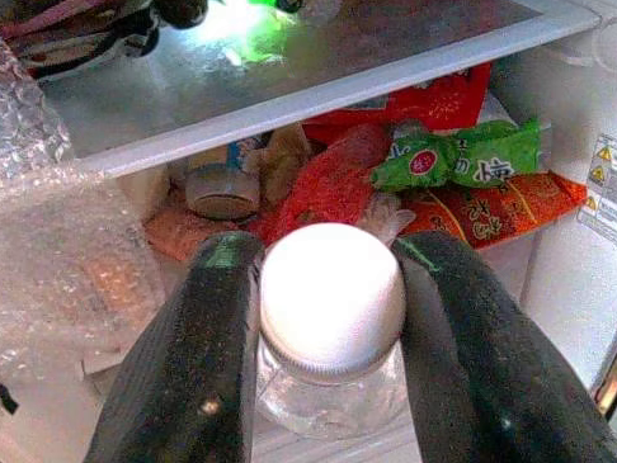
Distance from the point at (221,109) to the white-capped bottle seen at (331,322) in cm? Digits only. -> 37.0
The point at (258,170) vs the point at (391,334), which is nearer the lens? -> point at (391,334)
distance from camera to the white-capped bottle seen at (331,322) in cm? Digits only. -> 8.7
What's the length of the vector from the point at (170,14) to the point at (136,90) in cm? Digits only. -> 13.8
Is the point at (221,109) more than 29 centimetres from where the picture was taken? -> yep
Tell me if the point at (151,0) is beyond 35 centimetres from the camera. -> yep
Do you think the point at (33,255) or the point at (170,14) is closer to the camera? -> point at (33,255)
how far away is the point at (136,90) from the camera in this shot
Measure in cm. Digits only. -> 48.6
